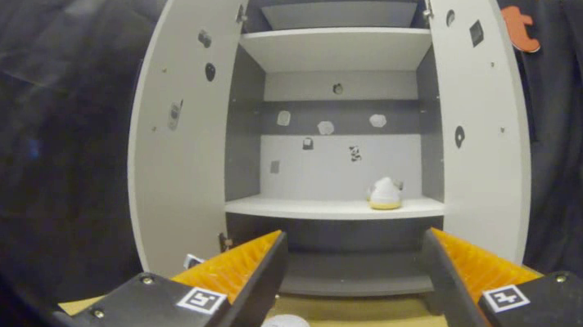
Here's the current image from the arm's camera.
Is point (201, 136) out past 70 centimeters from the camera?
A: No
B: Yes
Answer:
A
Could you estimate how far point (210, 2) is from the camera?
A: 9 centimeters
B: 39 centimeters
C: 18 centimeters
D: 4 centimeters
Answer:
B
Of point (255, 42) and point (361, 185), which sits deeper in the scene?
A: point (255, 42)
B: point (361, 185)
Answer:
B
How far back from the lens is point (535, 179)?
A: 67 centimeters
B: 102 centimeters
C: 44 centimeters
Answer:
A
Estimate the camera's range to point (546, 91).
A: 63 centimeters
B: 116 centimeters
Answer:
A
Give the depth of point (318, 150) relative to the camera.
A: 168 centimeters
B: 117 centimeters
C: 56 centimeters
D: 81 centimeters
Answer:
D
